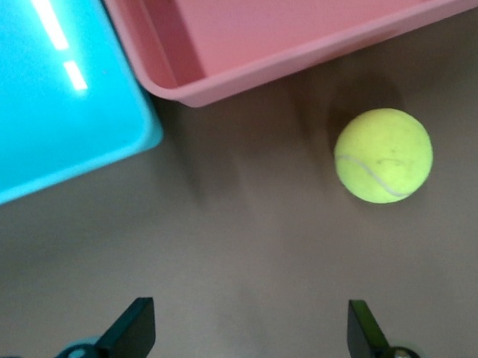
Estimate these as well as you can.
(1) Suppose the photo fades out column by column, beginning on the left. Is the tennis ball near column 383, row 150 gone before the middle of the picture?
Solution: No.
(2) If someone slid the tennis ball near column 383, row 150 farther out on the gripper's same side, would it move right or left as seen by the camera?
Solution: Right.
